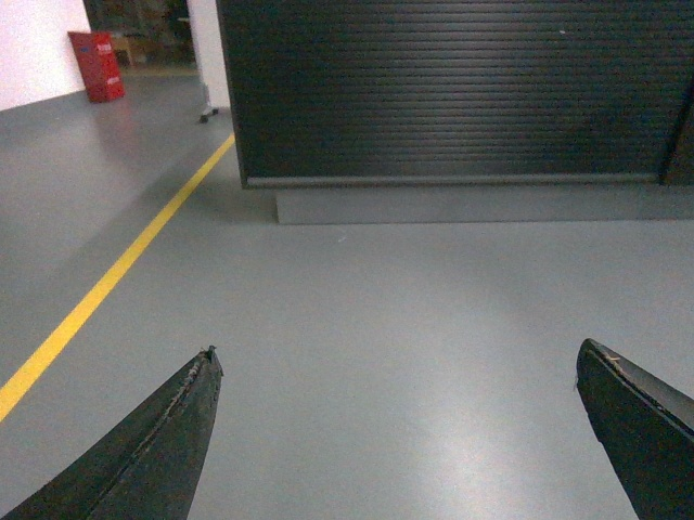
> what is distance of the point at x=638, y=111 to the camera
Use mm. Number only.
1218
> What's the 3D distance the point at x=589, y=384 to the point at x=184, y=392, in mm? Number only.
85
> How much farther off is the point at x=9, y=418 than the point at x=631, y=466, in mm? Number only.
703
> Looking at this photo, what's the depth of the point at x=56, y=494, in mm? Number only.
64
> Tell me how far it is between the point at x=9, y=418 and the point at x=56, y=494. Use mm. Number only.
960
